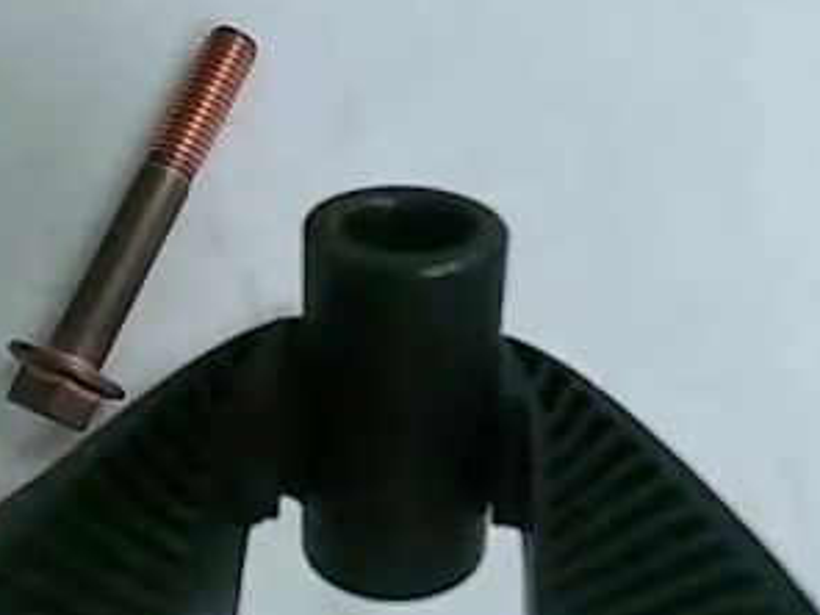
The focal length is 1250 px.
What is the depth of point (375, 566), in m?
0.131
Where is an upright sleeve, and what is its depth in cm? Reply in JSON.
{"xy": [408, 264], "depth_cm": 11.9}
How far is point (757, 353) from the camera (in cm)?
22.8
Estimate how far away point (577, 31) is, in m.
0.239
